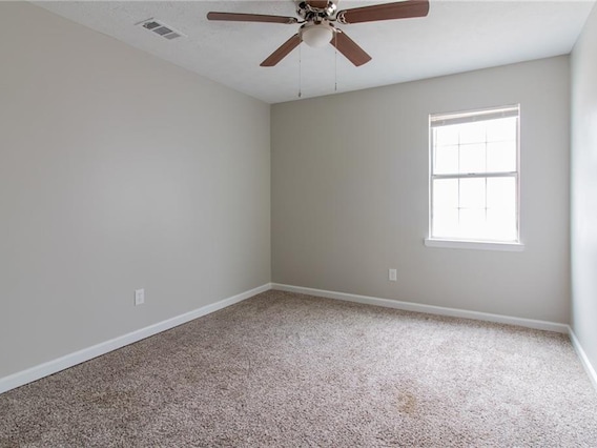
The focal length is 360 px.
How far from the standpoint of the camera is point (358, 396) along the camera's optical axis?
86.2 inches

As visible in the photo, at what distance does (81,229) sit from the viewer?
2.65 m

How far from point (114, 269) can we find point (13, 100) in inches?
54.1

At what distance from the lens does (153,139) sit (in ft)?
10.5

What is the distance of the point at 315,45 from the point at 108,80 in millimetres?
1719

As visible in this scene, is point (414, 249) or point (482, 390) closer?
point (482, 390)

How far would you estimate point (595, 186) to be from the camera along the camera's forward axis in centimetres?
237

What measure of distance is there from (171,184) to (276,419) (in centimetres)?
233

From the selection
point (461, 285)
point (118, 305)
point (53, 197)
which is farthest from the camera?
point (461, 285)

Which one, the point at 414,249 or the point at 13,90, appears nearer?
the point at 13,90

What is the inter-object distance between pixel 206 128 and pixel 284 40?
1.33 m

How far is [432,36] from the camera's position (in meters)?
2.82

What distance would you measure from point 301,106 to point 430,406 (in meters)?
3.67

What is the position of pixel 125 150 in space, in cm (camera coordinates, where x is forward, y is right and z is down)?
(297, -146, -62)

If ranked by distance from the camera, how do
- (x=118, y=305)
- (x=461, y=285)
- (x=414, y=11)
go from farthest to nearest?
1. (x=461, y=285)
2. (x=118, y=305)
3. (x=414, y=11)

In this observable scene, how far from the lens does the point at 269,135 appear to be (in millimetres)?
4838

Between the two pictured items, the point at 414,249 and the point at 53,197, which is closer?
the point at 53,197

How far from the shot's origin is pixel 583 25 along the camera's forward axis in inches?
105

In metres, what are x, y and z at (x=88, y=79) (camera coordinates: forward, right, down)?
(2.68, -1.60, -1.10)

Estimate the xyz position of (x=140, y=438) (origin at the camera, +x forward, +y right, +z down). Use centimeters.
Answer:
(180, -81, 109)

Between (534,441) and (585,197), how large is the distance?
5.82ft

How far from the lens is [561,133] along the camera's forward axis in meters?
3.23

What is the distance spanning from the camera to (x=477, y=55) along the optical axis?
10.5ft
